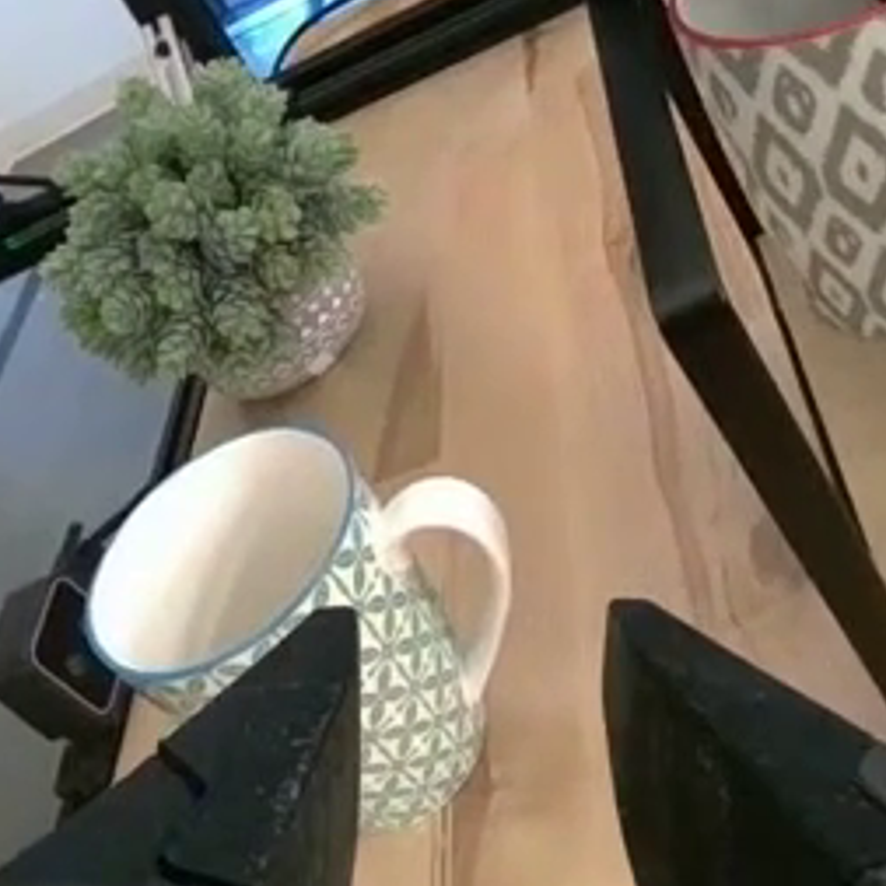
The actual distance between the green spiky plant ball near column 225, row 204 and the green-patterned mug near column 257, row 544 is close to 6.8 inches.
